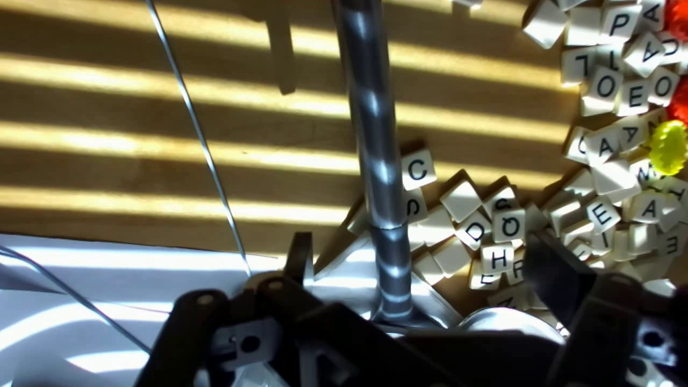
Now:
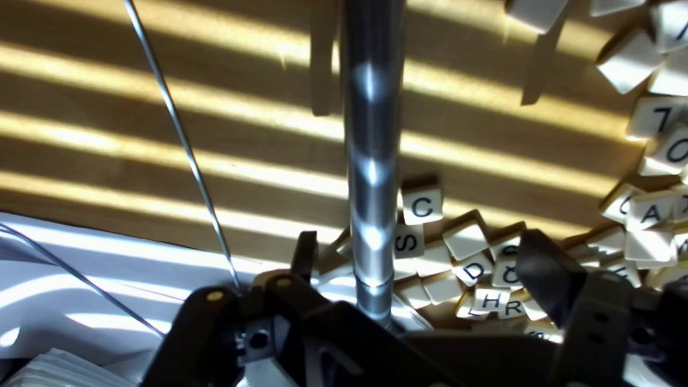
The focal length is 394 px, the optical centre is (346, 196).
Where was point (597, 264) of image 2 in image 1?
[578, 205]
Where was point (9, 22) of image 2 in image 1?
[48, 39]
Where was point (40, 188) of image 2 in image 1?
[56, 202]
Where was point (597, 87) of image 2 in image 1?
[528, 47]
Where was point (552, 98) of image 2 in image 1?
[498, 60]
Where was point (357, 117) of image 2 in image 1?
[356, 59]
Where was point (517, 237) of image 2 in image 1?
[504, 191]
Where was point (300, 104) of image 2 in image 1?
[299, 87]
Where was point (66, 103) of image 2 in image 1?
[91, 108]
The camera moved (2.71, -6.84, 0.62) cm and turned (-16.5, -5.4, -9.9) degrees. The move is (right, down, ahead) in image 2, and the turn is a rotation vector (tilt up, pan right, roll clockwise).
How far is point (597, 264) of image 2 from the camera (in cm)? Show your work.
Match in image 1: (578, 205)
Lens distortion: small
Without the rotation = (578, 205) rotated by (16.5, 5.4, 9.9) degrees = (641, 134)
Disparity in y = 134 - 264 = -130 px
Pixels from centre = 134 - 196 = -62 px
Depth = (focal length * move down - pixels from centre * move ahead) / disparity = (394 * (-6.84) - (-62) * 0.62) / (-130) = (-2694.96 - (-38.44)) / (-130) = -2656.52 / (-130) = 20.4 cm
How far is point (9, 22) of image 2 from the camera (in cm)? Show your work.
Match in image 1: (48, 39)
Lens distortion: small
Without the rotation = (48, 39) rotated by (16.5, 5.4, 9.9) degrees = (97, -153)
Disparity in y = -153 - 22 = -175 px
Pixels from centre = -153 - 196 = -349 px
Depth = (focal length * move down - pixels from centre * move ahead) / disparity = (394 * (-6.84) - (-349) * 0.62) / (-175) = (-2694.96 - (-216.38)) / (-175) = -2478.58 / (-175) = 14.2 cm
